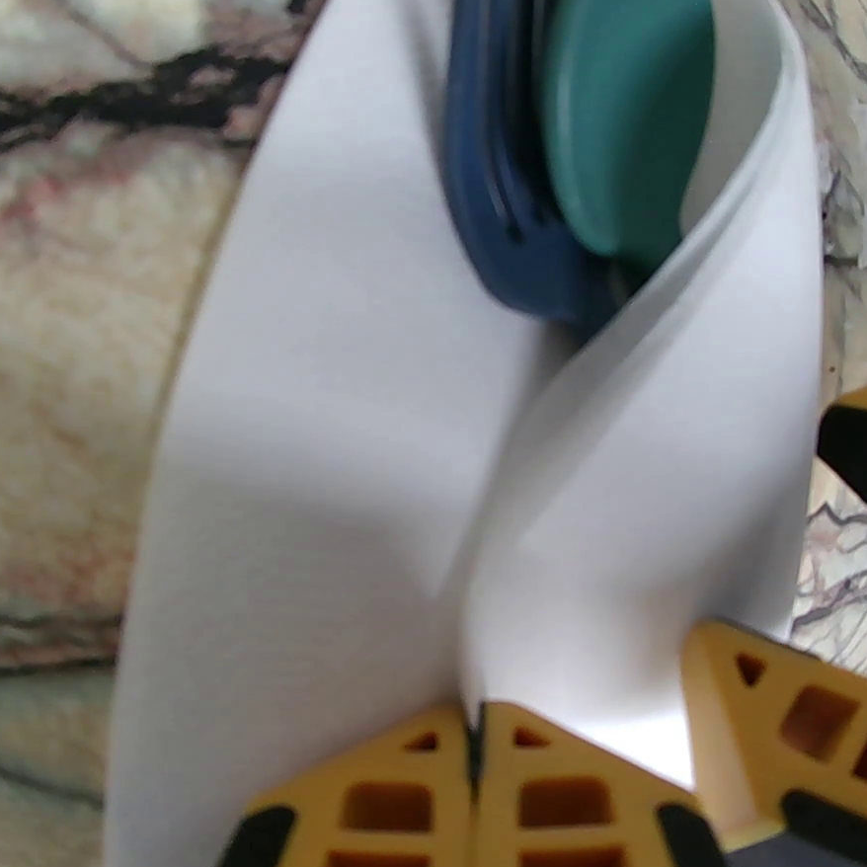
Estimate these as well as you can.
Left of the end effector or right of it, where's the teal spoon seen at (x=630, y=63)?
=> right
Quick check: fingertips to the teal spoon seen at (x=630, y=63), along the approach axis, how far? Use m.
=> 0.02 metres
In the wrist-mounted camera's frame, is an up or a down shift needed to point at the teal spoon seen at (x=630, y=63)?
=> up
